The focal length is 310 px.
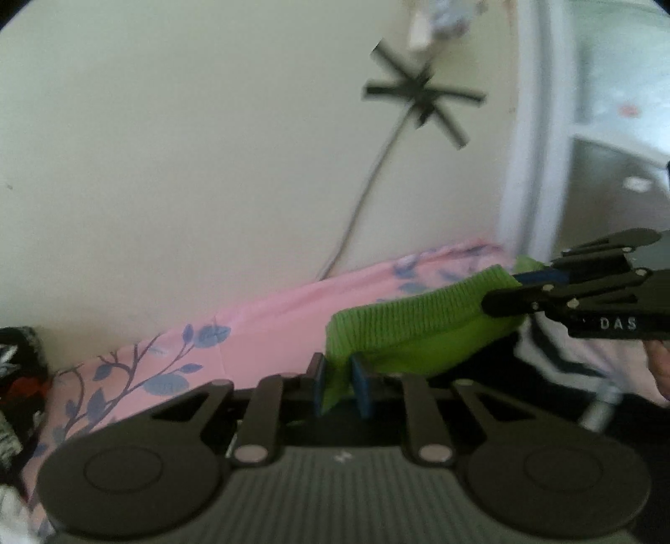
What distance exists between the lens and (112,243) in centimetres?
23.5

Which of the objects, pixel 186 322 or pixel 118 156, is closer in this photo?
pixel 118 156

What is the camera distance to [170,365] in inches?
10.77

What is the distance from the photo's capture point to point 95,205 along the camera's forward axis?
0.211 meters

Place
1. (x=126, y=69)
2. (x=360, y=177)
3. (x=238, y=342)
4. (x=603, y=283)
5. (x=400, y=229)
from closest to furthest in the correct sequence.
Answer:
1. (x=603, y=283)
2. (x=126, y=69)
3. (x=238, y=342)
4. (x=360, y=177)
5. (x=400, y=229)

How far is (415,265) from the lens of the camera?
436mm

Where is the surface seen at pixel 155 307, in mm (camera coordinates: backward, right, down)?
(-285, -196, 20)

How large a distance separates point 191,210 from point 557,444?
0.311 metres

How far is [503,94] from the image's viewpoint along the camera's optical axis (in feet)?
1.348

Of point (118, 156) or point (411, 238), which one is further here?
point (411, 238)

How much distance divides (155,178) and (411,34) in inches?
13.08

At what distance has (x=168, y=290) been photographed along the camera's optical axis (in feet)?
0.941

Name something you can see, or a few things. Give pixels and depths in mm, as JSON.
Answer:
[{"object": "pink sheet", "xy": [260, 327], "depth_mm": 332}, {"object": "cream wall", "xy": [189, 147], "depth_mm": 240}]

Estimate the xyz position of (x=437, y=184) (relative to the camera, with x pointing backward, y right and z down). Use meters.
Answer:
(-0.418, 0.138, -0.150)

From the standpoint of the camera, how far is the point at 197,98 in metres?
0.222

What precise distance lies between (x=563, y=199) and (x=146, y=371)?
0.664 m

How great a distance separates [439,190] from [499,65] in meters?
0.272

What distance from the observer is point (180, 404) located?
7.7cm
